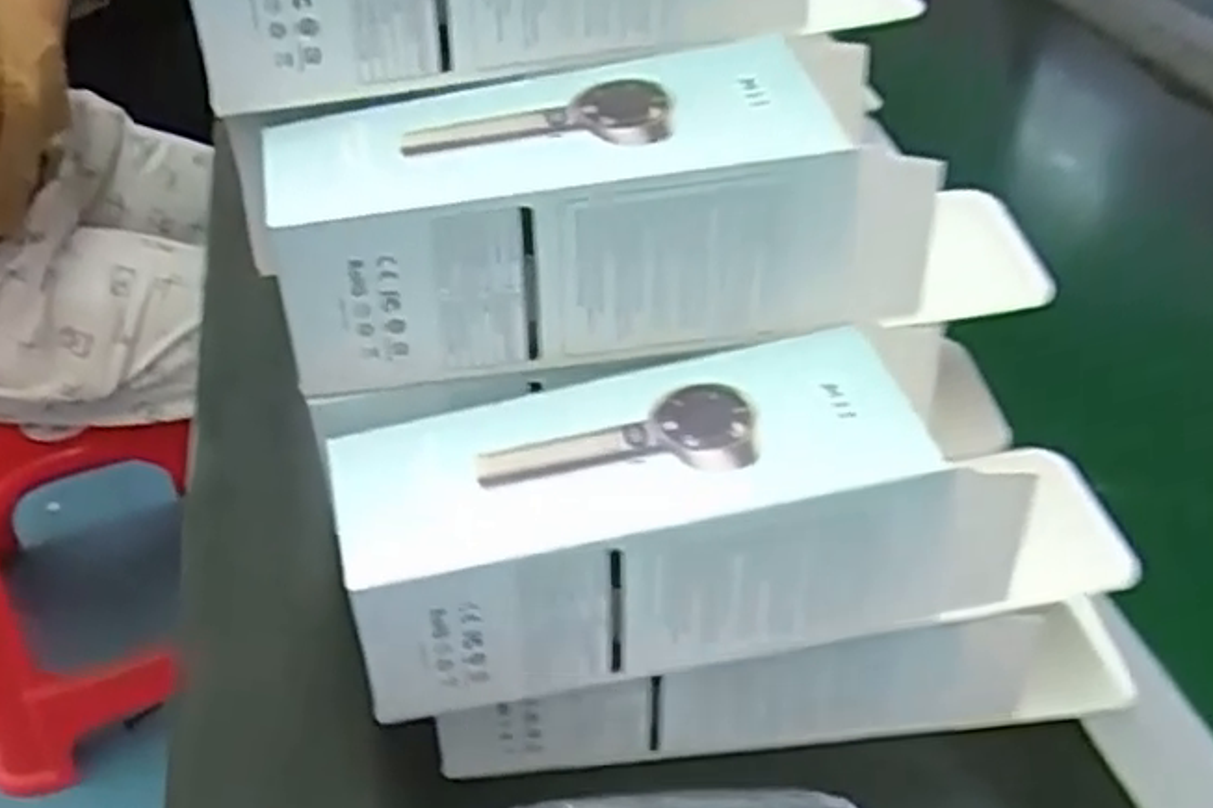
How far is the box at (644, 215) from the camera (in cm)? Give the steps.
Opposite edges: (272, 260), (942, 166)
Actual span ≈ 20.4 cm
Apparent span = √((942 - 272)² + (260 - 166)²) = 677 px
Focal length ≈ 1100 px
Depth = focal length × actual span / apparent span = 1100 × 20.4 / 677 = 33.1 cm
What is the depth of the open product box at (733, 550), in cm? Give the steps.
Opposite edges: (348, 602), (1075, 467)
Actual span ≈ 21.7 cm
Apparent span = √((1075 - 348)² + (602 - 467)²) = 739 px
Depth = focal length × actual span / apparent span = 1100 × 21.7 / 739 = 32.3 cm
